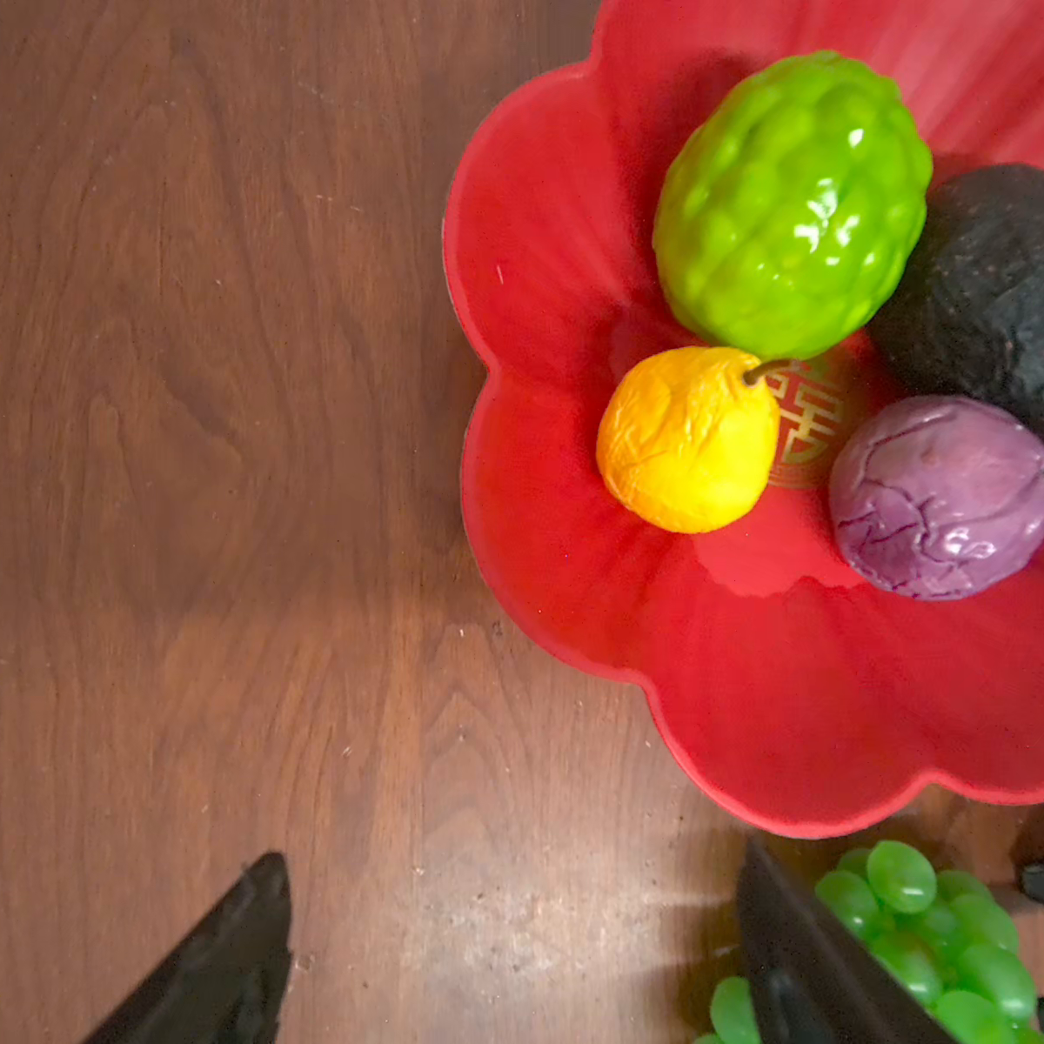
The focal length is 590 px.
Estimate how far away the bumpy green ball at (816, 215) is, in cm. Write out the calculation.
Actual size ≈ 7.0 cm
Opposite edges: (680, 152), (908, 258)
Apparent size = √((908 − 680)² + (258 − 152)²) = 251 px
Depth = focal length × actual size / apparent size = 590 × 7.0 / 251 = 16.5 cm
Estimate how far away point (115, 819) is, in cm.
18.1
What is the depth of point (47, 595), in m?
0.182
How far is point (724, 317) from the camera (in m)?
0.177
